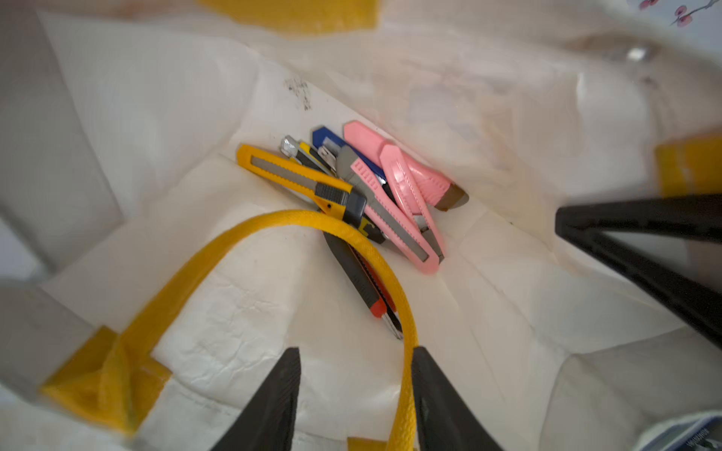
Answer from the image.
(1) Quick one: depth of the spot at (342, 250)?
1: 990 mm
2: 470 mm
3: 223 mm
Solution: 3
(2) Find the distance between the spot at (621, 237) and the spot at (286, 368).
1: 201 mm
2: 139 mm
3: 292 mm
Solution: 2
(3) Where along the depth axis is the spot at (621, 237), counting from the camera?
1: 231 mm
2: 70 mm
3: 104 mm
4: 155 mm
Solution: 3
